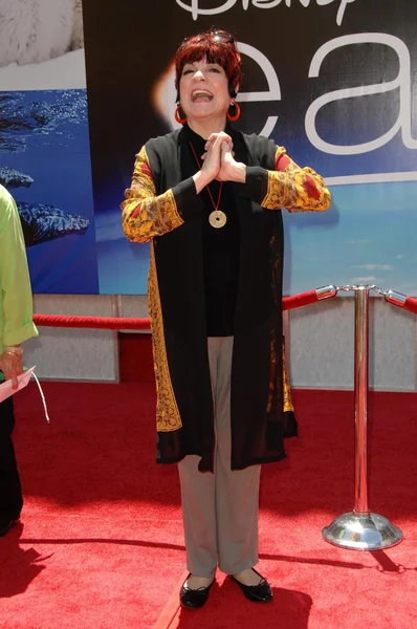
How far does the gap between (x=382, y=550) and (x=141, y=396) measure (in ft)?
10.7

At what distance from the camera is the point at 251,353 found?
275 cm

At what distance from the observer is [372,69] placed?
588 centimetres

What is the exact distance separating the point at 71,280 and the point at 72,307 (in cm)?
37

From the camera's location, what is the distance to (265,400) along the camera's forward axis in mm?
2809

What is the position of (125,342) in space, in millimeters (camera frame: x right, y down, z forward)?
(-720, 240, 6938)

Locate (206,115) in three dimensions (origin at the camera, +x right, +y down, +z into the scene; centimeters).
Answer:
(-1, -67, 272)

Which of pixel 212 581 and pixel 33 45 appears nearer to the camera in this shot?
pixel 212 581

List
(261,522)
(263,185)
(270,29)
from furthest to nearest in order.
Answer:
(270,29)
(261,522)
(263,185)

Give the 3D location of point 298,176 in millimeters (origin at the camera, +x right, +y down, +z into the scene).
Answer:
(301, -463, 2701)

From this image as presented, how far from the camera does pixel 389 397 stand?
6.21 meters

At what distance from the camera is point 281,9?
5.88 metres

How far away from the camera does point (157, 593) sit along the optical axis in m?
3.08

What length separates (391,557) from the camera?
3.37 meters

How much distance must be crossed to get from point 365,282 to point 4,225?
349 centimetres

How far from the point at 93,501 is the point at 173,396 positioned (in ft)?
5.35

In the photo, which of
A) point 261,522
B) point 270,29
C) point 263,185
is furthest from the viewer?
point 270,29

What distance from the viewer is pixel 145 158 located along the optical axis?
2.79 metres

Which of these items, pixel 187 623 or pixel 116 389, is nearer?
pixel 187 623

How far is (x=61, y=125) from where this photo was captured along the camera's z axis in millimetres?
6438

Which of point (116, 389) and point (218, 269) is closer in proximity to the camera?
point (218, 269)

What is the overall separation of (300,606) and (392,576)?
0.47 metres

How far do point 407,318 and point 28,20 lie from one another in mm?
3852
